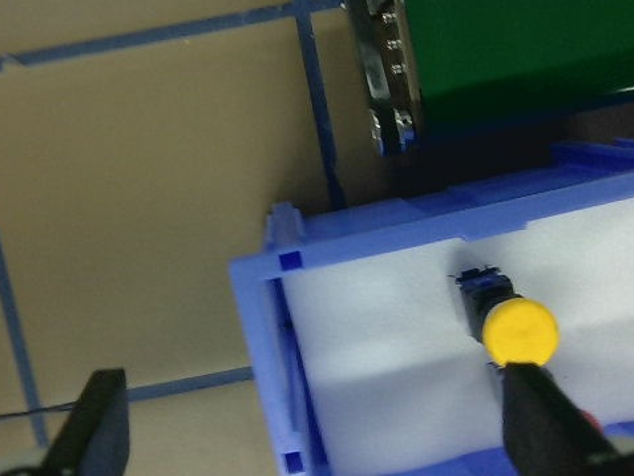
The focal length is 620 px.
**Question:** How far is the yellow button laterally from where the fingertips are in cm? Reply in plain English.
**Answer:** 13.2 centimetres right, approximately.

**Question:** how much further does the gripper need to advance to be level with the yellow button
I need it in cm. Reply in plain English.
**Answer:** 18.3 centimetres or so.

